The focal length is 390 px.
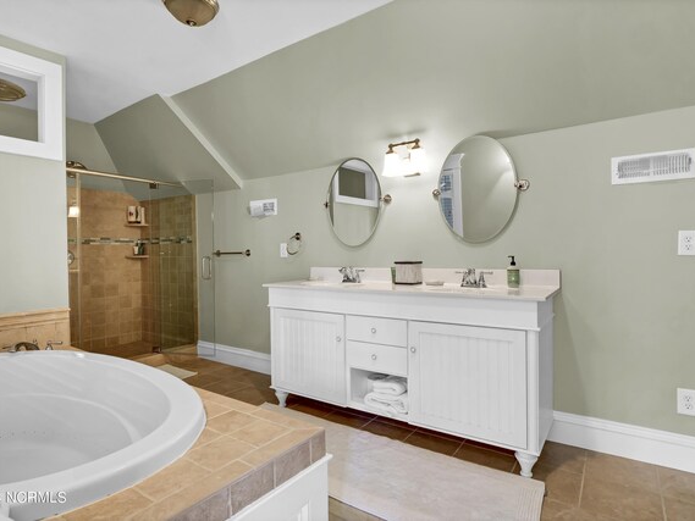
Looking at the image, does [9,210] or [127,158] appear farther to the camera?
[127,158]

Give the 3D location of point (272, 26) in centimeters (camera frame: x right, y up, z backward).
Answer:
(-42, 134, -223)

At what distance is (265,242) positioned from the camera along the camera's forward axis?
357 centimetres

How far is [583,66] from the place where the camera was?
6.29 ft

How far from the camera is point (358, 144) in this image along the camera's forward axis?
286 centimetres

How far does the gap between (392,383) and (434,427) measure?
32cm

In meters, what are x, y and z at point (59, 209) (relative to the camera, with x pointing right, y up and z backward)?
(-1.87, 0.33, -2.54)

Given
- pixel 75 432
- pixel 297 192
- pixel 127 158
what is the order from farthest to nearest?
pixel 127 158, pixel 297 192, pixel 75 432

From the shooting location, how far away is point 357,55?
7.64 ft

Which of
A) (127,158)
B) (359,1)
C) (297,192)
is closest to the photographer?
(359,1)

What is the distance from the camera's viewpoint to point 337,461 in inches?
78.8

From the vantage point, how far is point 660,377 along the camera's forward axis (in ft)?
6.40

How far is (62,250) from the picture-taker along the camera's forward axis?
2.56 m

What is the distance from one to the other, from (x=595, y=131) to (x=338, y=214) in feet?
5.69

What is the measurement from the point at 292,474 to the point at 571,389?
1.76 metres

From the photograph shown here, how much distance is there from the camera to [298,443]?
112 centimetres

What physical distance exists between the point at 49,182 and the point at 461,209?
262 cm

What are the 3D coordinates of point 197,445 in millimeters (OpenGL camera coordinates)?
(-426, -526, -1109)

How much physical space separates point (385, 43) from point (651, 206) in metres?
1.64

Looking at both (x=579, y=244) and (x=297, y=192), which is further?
(x=297, y=192)

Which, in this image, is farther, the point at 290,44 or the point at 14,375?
the point at 290,44

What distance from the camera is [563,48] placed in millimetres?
1896

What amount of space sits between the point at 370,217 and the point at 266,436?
196cm
